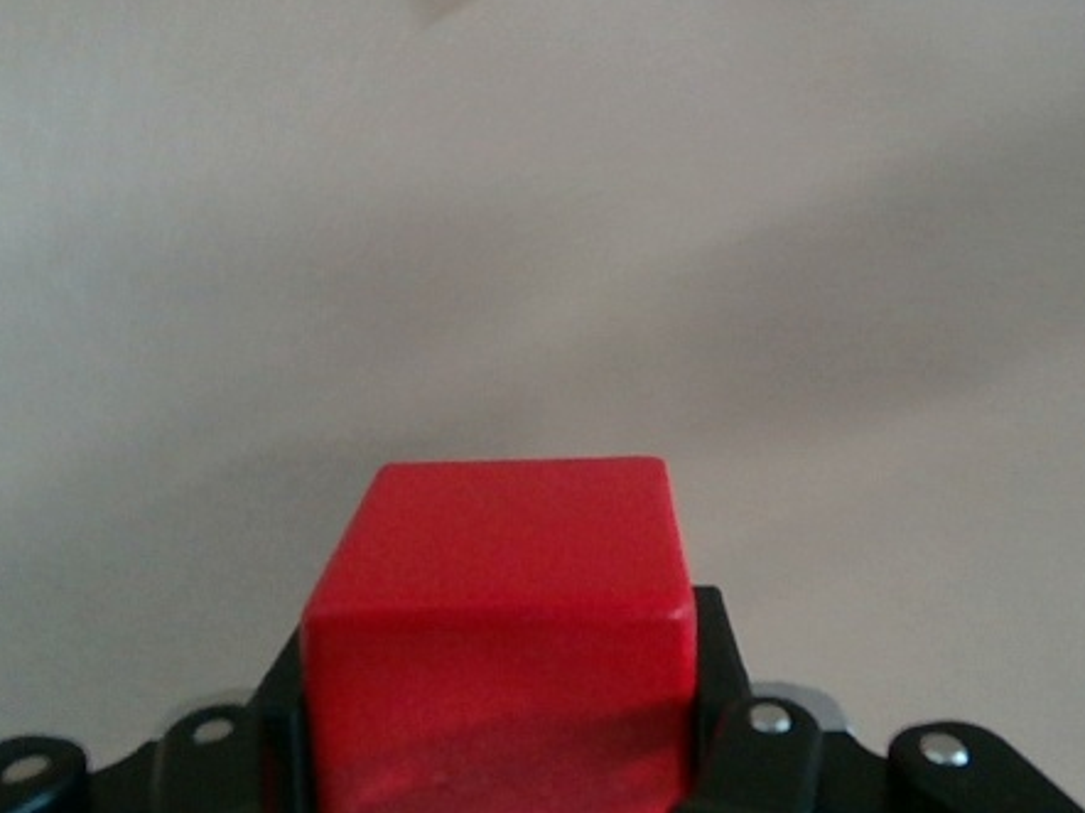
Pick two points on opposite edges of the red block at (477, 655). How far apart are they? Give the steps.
Physical size ~ 4.9 cm
Opposite edges: (303, 655), (693, 655)
Size in the image = 693 - 303 = 390 px
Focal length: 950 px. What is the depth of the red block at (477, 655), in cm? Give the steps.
Depth = focal length * physical size / size in the image = 950 * 4.9 / 390 = 11.9 cm
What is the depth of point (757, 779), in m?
0.102
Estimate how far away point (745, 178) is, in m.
0.247
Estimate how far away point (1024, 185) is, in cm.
25.2
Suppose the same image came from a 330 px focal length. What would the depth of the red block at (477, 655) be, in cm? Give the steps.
Depth = focal length * physical size / size in the image = 330 * 4.9 / 390 = 4.1 cm
